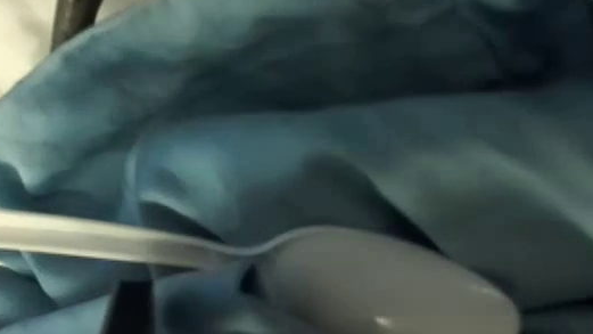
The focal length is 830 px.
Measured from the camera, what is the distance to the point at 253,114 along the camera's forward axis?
169mm

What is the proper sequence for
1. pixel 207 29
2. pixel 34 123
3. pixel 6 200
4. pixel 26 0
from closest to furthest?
1. pixel 207 29
2. pixel 34 123
3. pixel 6 200
4. pixel 26 0

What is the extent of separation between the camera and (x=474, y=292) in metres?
0.157

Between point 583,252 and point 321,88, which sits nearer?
point 583,252

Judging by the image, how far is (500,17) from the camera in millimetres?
150

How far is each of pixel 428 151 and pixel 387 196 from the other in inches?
0.44

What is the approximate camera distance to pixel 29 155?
208mm

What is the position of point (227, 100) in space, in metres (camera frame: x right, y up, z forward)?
(-0.015, 0.014, 0.182)

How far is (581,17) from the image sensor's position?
144 mm

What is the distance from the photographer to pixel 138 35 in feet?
0.562

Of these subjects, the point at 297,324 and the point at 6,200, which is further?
the point at 6,200

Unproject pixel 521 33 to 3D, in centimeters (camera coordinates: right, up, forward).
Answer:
(3.9, 2.3, 15.2)

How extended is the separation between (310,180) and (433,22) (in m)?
0.037

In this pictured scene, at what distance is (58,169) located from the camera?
210mm

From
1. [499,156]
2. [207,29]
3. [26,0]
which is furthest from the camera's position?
[26,0]

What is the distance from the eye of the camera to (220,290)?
0.160 metres

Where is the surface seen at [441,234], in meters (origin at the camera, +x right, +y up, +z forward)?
(0.026, -0.012, 0.155)

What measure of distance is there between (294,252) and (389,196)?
22 mm

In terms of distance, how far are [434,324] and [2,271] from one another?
0.402ft

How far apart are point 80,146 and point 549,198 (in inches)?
4.44

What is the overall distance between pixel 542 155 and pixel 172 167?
7.4 cm

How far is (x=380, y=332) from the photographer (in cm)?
16.0

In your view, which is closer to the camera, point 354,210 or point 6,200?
point 354,210
